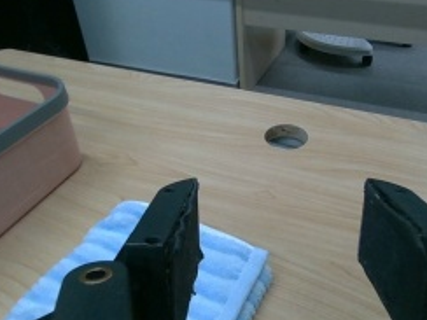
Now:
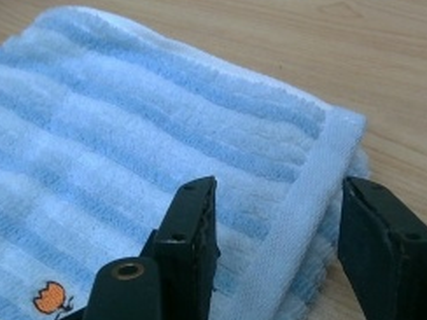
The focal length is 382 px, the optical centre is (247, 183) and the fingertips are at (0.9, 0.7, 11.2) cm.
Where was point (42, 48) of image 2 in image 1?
[124, 221]
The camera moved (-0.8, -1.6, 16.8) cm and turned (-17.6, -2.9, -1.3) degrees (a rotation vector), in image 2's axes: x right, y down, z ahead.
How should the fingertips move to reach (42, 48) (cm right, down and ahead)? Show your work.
Same point in image 1: (124, 221)
Lens distortion: small
With the camera's turn undone = (124, 221) rotated by (17.6, 2.9, 1.3) degrees = (144, 100)
Parallax in x = 144 - 42 = 102 px
Pixels from centre = 144 - 247 = -103 px
Depth = (focal length * move right - pixels from centre * move ahead) / parallax = (382 * (-0.8) - (-103) * 16.8) / 102 = (-305.6 - (-1730.4)) / 102 = 1424.8 / 102 = 14.0 cm
Right of the camera = (x - centre x) * depth / focal length = (42 - 247) * 14.0 / 382 = -7.5 cm
Down from the camera = (y - centre y) * depth / focal length = (48 - 183) * 14.0 / 382 = -4.9 cm
From the fingertips = (right, down, depth) - fingertips = (-7.5, -4.9, 14.0) - (0.9, 0.7, 11.2) = (-8.4, -5.6, 2.8) cm
Between the fingers? no
